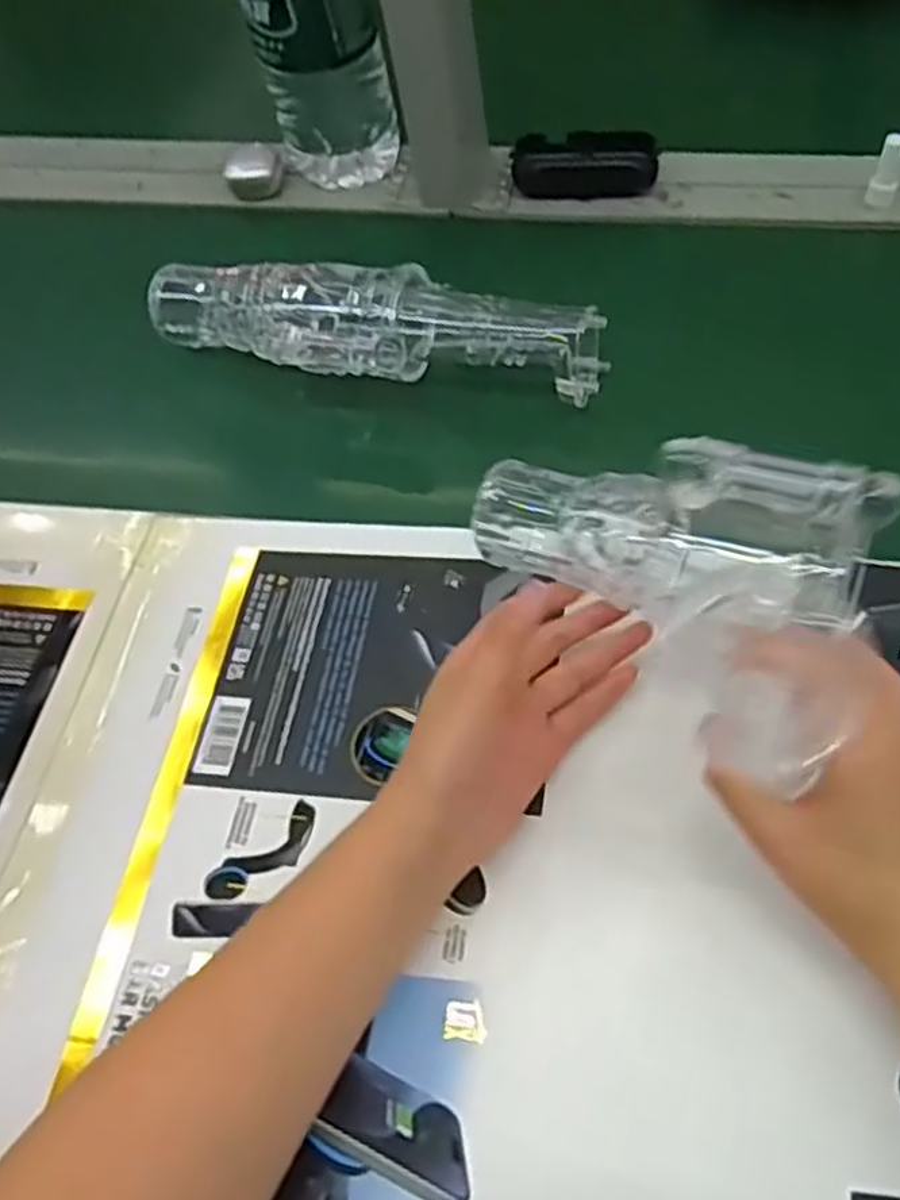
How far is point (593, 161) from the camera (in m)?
0.661
